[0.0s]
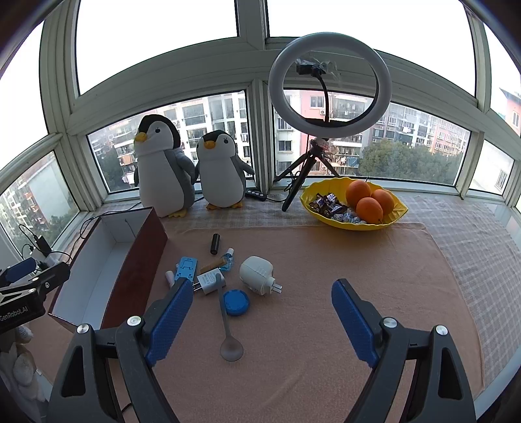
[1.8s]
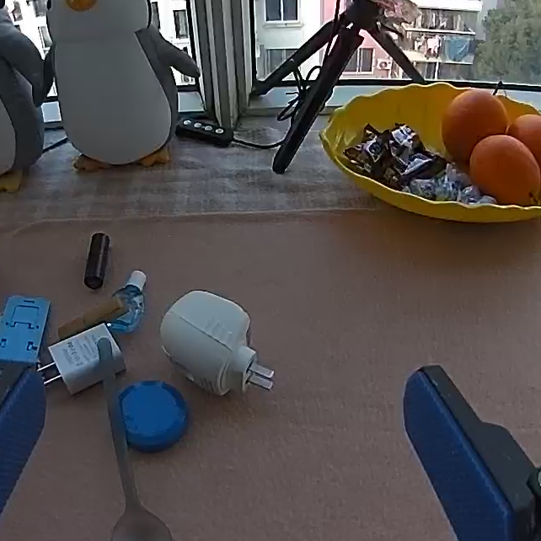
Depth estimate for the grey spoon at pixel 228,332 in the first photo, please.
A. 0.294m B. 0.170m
A.
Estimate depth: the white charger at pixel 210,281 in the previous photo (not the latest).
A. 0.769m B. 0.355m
B.
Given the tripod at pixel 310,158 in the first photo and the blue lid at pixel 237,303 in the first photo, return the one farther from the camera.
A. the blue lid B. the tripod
B.
